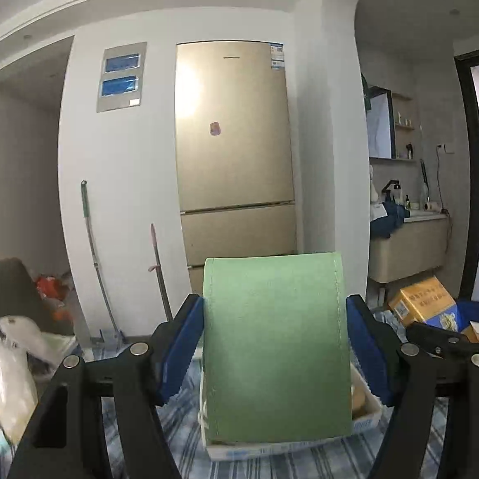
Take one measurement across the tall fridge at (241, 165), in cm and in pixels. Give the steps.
Real span ≈ 51.0 cm
Edges: (177, 169), (291, 162)
Apparent span = √((291 - 177)² + (169 - 162)²) = 114 px
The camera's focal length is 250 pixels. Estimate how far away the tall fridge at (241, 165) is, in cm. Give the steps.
Depth = focal length × real span / apparent span = 250 × 51.0 / 114 = 111.8 cm
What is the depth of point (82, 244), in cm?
134.9
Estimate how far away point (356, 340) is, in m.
0.095
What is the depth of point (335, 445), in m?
0.243
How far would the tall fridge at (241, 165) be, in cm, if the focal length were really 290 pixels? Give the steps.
Depth = focal length × real span / apparent span = 290 × 51.0 / 114 = 129.7 cm
